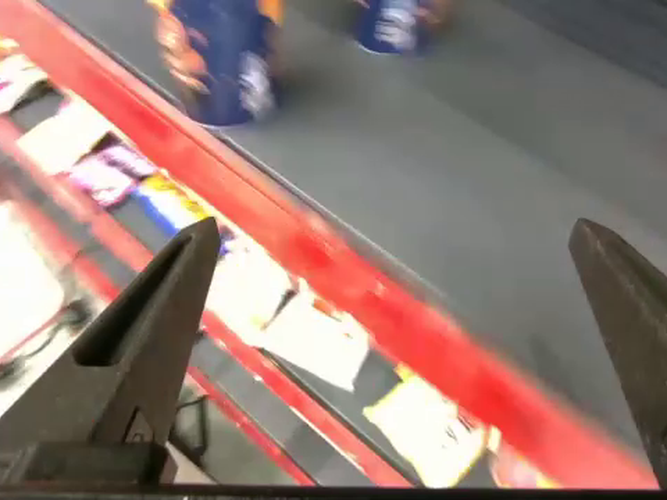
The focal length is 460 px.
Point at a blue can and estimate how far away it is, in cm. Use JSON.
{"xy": [217, 34], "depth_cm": 22.8}
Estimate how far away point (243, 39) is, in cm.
23.7
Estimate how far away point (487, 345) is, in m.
0.231
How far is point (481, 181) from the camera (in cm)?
29.1
